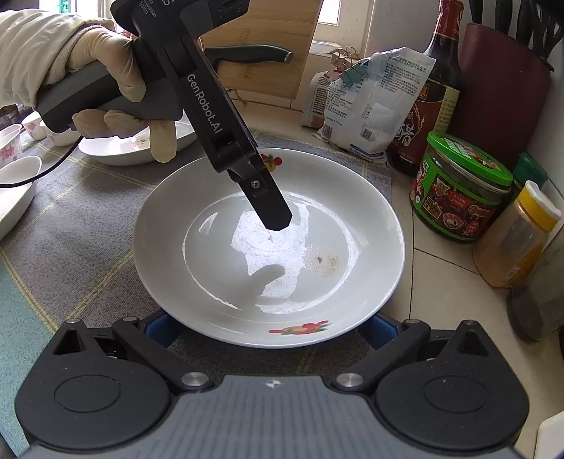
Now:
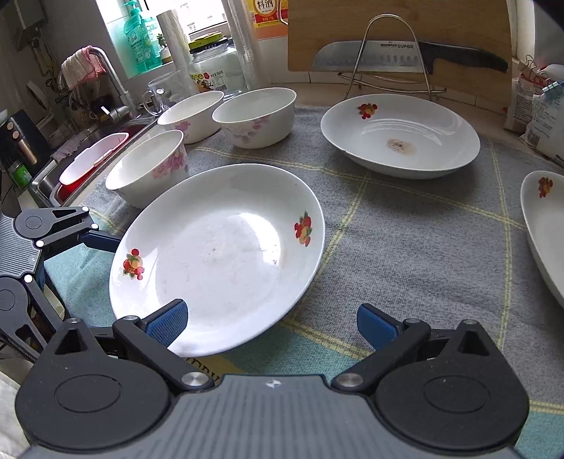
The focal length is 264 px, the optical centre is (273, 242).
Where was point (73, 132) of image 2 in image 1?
out of view
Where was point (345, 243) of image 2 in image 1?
[48, 211]
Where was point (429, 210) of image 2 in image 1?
[116, 189]
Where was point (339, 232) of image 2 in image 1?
[52, 203]
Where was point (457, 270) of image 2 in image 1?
[94, 233]
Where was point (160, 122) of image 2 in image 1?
[25, 121]
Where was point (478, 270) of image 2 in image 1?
[112, 236]
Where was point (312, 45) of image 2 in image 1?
hidden
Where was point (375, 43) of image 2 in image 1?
hidden
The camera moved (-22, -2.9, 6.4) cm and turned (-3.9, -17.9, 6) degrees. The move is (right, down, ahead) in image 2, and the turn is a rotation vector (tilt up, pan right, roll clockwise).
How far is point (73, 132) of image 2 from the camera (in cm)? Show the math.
In image 1: out of view, so can't triangulate
Depth by eye ≈ 85.3 cm
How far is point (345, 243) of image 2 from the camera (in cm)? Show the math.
In image 1: (48, 211)
Lens distortion: too large to triangulate
Depth by eye ≈ 19.6 cm
